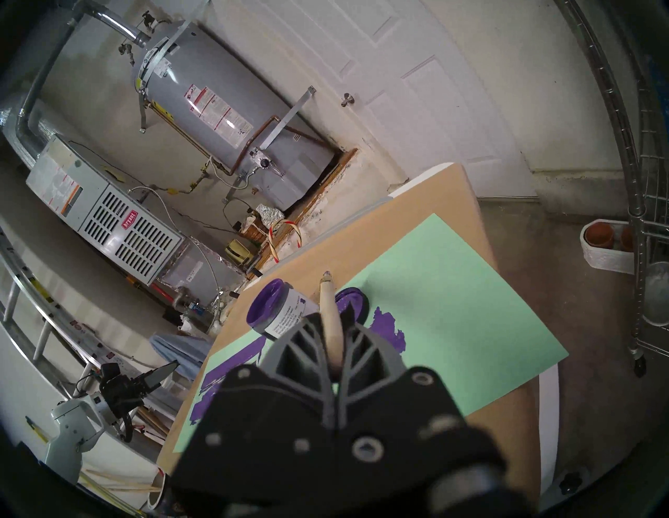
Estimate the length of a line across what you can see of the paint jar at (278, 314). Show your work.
Physical span ≈ 6.6 cm
Opposite edges: (264, 335), (296, 291)
Apparent span = √((296 - 264)² + (335 - 291)²) = 54 px
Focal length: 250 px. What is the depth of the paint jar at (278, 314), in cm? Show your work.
Depth = focal length × physical span / apparent span = 250 × 6.6 / 54 = 30.6 cm
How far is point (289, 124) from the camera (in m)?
1.673
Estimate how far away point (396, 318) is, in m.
0.245
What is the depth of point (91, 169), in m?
1.149
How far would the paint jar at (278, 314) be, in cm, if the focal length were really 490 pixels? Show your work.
Depth = focal length × physical span / apparent span = 490 × 6.6 / 54 = 59.9 cm
